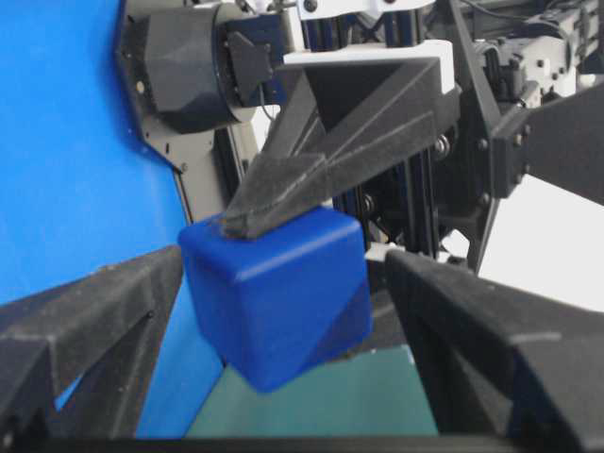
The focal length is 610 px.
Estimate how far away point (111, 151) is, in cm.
56.6
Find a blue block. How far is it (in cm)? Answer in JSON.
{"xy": [281, 297], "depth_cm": 15.6}
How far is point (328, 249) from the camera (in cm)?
16.1
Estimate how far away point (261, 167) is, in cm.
17.9
